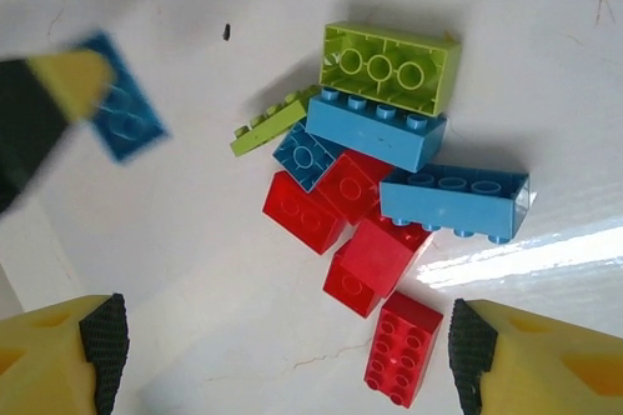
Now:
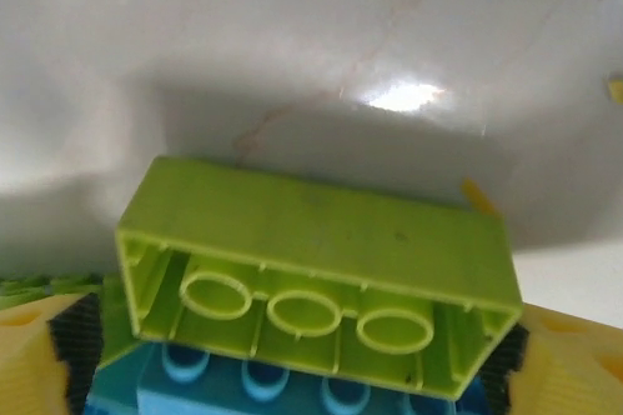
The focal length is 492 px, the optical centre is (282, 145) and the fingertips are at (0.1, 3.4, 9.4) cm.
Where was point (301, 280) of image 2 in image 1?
[375, 47]
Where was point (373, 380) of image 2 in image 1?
[401, 106]
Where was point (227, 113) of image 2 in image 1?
[363, 6]
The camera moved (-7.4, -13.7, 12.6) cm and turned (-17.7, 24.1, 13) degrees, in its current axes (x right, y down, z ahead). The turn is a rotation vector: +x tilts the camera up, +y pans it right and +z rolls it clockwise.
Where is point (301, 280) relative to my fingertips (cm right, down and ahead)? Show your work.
Match in image 1: (375, 47)
Lens distortion: small
With the camera's turn undone = (375, 47) rotated by (17.7, -24.1, -13) degrees = (115, -129)
Parallax in y = -129 - 280 = -409 px
Pixels from centre = -129 - 145 = -274 px
Depth = (focal length · move down - pixels from centre · move ahead) / parallax = (492 · (-13.7) - (-274) · 12.6) / (-409) = (-6740.4 - (-3452.4)) / (-409) = -3288 / (-409) = 8.0 cm
Right of the camera = (x - centre x) · depth / focal length = (301 - 282) · 8.0 / 492 = 0.3 cm
Down from the camera = (y - centre y) · depth / focal length = (280 - 145) · 8.0 / 492 = 2.2 cm
From the fingertips = (right, down, depth) - fingertips = (0.3, 2.2, 8.0) - (0.1, 3.4, 9.4) = (0.2, -1.2, -1.4) cm
Between the fingers? maybe
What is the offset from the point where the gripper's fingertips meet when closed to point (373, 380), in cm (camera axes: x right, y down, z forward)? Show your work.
Match in image 1: (401, 106)
Lens distortion: small
With the camera's turn undone = (401, 106) rotated by (17.7, -24.1, -13) degrees = (160, -60)
Parallax in y = -60 - 380 = -440 px
Pixels from centre = -60 - 145 = -205 px
Depth = (focal length · move down - pixels from centre · move ahead) / parallax = (492 · (-13.7) - (-205) · 12.6) / (-440) = (-6740.4 - (-2583)) / (-440) = -4157.4 / (-440) = 9.4 cm
Right of the camera = (x - centre x) · depth / focal length = (373 - 282) · 9.4 / 492 = 1.7 cm
Down from the camera = (y - centre y) · depth / focal length = (380 - 145) · 9.4 / 492 = 4.5 cm
From the fingertips = (right, down, depth) - fingertips = (1.7, 4.5, 9.4) - (0.1, 3.4, 9.4) = (1.6, 1.1, 0.0) cm
Between the fingers? maybe
